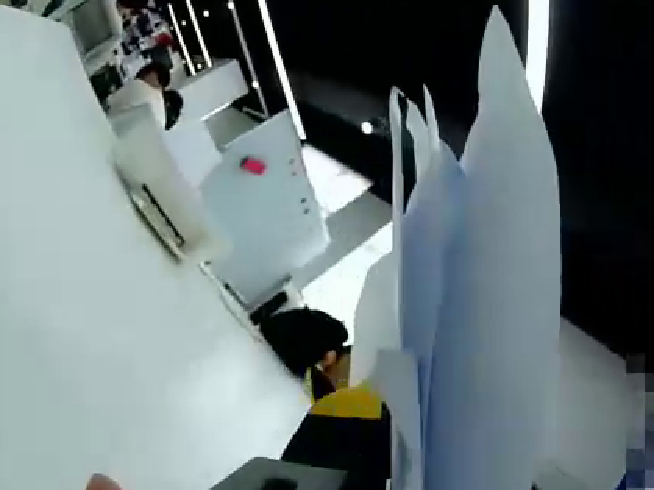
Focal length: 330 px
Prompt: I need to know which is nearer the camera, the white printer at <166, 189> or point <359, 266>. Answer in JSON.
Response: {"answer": "white printer at <166, 189>"}

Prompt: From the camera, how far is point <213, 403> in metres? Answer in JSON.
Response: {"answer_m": 0.4}

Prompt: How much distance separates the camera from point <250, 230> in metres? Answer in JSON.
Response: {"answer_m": 1.5}

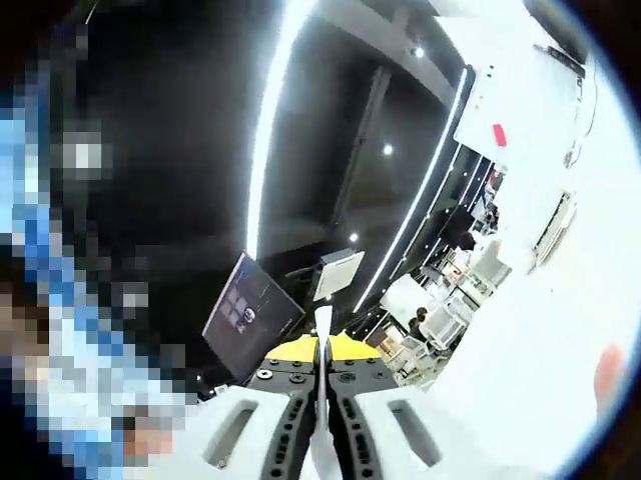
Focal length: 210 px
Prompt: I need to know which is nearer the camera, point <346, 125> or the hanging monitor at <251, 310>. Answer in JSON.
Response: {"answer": "hanging monitor at <251, 310>"}

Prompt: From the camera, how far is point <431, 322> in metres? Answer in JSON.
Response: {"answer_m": 2.7}

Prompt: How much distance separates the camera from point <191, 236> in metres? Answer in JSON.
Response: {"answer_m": 2.0}

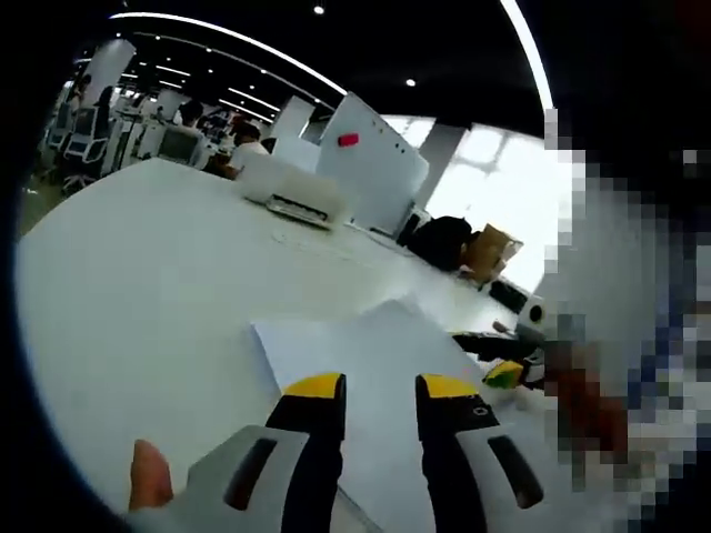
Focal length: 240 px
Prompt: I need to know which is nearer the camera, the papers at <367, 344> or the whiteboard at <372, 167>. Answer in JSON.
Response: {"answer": "papers"}

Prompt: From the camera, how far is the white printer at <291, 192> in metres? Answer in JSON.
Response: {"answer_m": 0.7}

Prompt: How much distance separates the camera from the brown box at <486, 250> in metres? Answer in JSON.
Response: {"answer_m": 1.7}

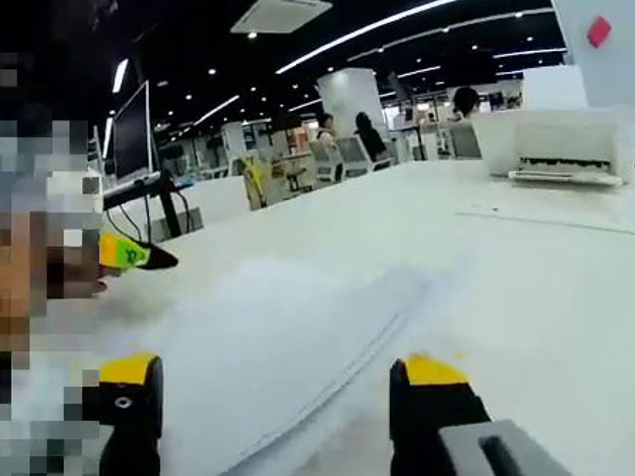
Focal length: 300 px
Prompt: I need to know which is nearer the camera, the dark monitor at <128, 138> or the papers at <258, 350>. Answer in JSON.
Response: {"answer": "papers"}

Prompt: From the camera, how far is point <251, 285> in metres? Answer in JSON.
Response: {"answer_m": 0.3}

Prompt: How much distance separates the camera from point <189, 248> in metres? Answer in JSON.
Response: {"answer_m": 0.5}

